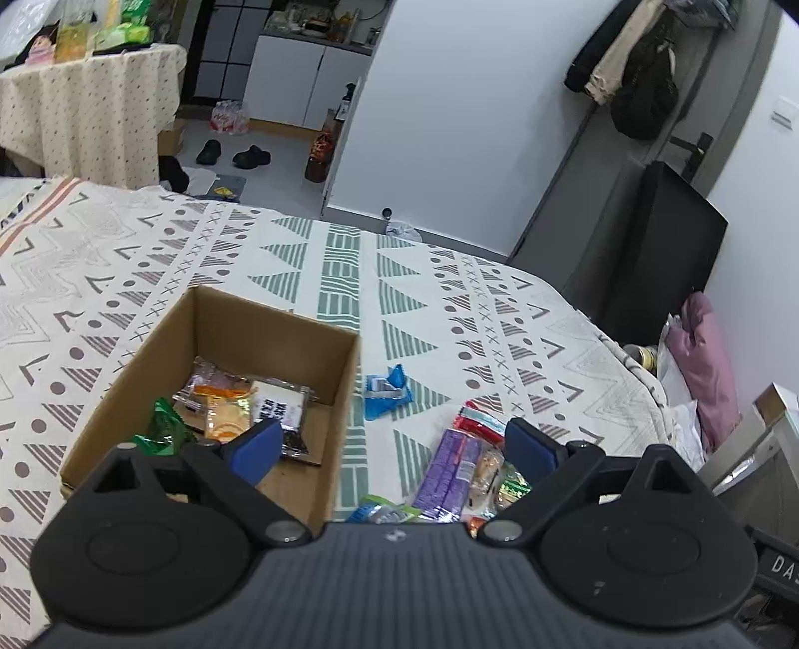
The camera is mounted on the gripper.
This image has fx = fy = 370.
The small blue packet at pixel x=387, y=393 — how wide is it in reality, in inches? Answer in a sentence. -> I'd estimate 1.8 inches.
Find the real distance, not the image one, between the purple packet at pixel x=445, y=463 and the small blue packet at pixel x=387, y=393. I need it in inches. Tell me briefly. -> Roughly 3.5 inches.
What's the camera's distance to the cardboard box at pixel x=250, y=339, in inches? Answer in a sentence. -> It's roughly 12.0 inches from the lens.
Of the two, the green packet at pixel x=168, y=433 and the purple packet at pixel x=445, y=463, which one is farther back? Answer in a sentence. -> That's the purple packet.
